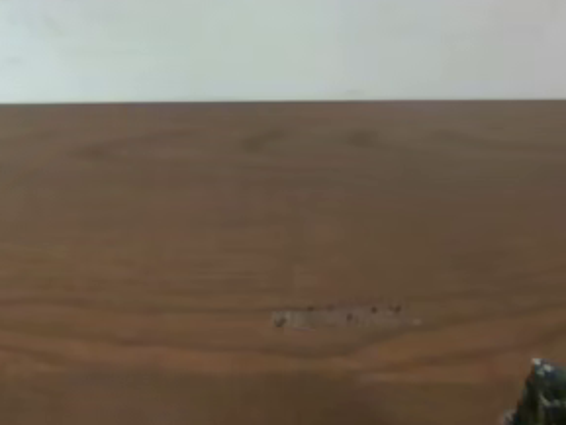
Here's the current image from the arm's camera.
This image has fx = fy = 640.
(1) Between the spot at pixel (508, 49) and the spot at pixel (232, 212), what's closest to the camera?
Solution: the spot at pixel (232, 212)
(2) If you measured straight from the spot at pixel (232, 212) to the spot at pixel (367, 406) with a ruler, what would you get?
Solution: ~18.2 cm
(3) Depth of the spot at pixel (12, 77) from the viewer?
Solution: ~58.9 cm
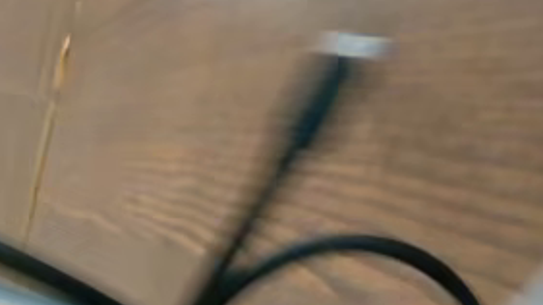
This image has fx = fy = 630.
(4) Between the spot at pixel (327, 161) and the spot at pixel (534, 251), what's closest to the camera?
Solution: the spot at pixel (534, 251)
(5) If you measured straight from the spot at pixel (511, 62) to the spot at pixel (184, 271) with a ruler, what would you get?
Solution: ~28.1 cm
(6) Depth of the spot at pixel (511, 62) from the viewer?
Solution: ~26.0 cm
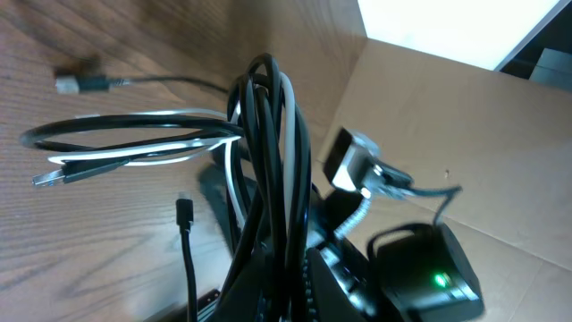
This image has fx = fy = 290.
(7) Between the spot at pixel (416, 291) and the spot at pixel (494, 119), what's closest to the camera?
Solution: the spot at pixel (416, 291)
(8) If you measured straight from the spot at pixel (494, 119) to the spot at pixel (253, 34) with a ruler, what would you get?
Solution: ~70.5 cm
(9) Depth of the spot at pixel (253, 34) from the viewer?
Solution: ~39.8 cm
